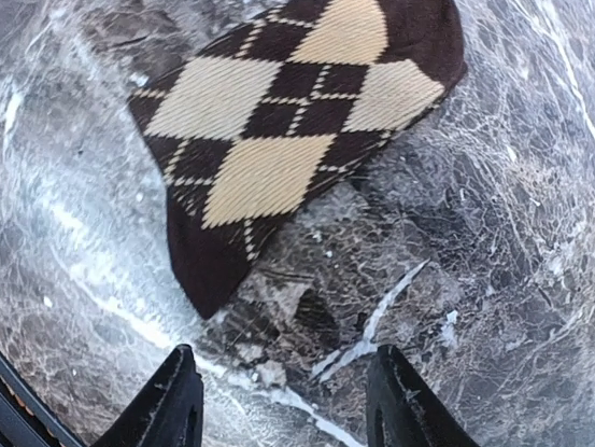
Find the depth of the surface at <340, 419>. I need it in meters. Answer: About 0.154 meters.
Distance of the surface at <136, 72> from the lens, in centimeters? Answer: About 14.0 centimeters.
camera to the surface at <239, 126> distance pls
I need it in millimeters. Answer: About 136 millimeters.
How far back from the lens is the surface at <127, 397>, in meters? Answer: About 0.139 meters.
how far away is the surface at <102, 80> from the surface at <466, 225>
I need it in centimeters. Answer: About 17.8 centimeters.
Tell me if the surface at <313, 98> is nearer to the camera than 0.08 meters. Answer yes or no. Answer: No.
